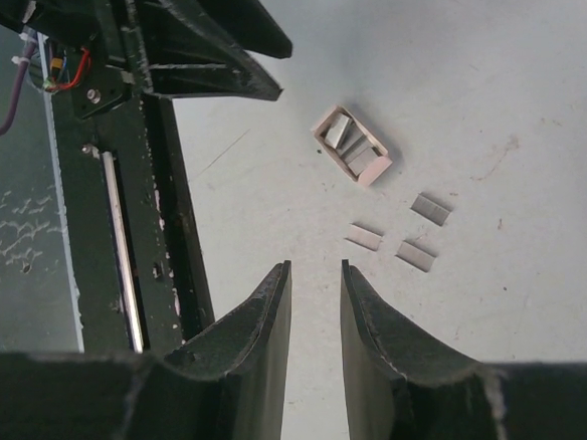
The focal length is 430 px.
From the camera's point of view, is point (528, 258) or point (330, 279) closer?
point (528, 258)

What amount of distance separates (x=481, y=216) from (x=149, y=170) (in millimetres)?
303

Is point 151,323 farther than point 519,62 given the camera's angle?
Yes

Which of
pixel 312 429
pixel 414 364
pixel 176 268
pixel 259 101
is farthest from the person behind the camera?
pixel 176 268

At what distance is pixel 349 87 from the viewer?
34.5cm

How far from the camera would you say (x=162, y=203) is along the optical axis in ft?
1.374

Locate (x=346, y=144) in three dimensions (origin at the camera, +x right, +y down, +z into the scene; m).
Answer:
(0.042, -0.060, 0.340)

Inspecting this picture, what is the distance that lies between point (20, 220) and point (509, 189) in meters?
0.494

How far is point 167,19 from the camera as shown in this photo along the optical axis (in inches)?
9.62

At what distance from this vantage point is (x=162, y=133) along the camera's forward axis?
0.437m

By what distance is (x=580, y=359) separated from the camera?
0.858 ft

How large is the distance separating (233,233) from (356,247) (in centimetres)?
11.1

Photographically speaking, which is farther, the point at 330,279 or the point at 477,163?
the point at 330,279

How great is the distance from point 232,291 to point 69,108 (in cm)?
27.8

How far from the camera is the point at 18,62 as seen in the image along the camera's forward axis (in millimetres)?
509

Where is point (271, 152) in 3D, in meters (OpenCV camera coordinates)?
(-0.018, -0.057, 0.370)

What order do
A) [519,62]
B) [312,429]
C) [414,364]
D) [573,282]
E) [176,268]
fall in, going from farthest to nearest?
[176,268] > [312,429] > [519,62] > [573,282] > [414,364]

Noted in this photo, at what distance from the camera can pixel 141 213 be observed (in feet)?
1.394

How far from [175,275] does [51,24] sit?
0.870 ft

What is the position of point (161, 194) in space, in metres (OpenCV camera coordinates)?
(-0.125, -0.024, 0.420)

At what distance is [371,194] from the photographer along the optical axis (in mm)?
330

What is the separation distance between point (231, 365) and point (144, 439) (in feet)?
0.118

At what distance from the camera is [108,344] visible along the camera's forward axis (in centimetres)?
42.4
